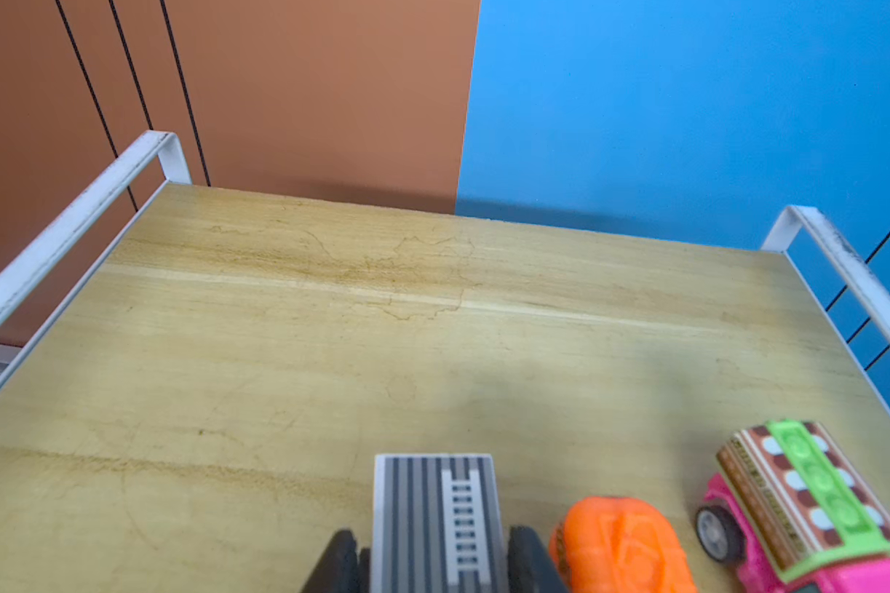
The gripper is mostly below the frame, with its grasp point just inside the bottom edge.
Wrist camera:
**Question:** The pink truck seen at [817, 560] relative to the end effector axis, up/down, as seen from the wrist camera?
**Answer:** down: 1 centimetre

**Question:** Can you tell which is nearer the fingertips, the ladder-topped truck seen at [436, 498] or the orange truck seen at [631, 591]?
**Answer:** the ladder-topped truck

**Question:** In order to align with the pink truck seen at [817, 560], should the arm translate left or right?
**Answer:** right

